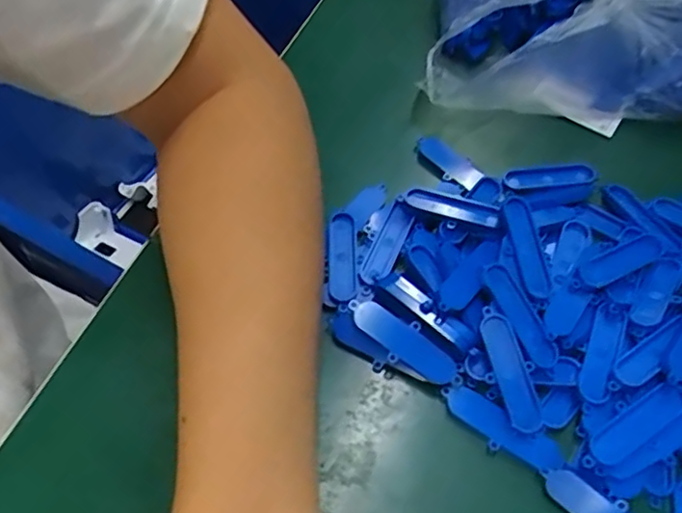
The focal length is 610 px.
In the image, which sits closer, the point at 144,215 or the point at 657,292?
the point at 657,292

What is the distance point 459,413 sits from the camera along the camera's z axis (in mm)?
272

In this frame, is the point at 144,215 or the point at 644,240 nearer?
the point at 644,240

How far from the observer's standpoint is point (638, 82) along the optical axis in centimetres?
34.4

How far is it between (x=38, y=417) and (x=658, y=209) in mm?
331

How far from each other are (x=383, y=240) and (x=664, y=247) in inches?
5.56

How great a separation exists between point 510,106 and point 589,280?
0.128 m

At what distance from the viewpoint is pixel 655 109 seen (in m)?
0.370

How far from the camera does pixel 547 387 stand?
271 mm

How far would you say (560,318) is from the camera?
27.9cm

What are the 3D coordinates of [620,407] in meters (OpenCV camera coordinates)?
(0.117, 0.063, 0.257)

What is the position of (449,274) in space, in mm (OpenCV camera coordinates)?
(52, 9, 293)

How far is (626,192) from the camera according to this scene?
1.082 feet

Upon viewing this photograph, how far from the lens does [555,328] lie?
0.907ft

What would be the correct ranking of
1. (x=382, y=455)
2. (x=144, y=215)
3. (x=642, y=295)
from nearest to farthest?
(x=382, y=455), (x=642, y=295), (x=144, y=215)

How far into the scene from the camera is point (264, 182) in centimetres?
27.3

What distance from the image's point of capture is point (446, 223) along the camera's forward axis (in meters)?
0.307

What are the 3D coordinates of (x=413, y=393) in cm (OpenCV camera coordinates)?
(3.3, 6.3, 27.9)

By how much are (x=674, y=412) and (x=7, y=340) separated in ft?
0.966

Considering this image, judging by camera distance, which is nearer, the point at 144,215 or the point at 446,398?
the point at 446,398

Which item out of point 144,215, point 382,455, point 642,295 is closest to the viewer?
point 382,455

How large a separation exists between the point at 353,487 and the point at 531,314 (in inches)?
4.35

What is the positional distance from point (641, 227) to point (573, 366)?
9.1 cm
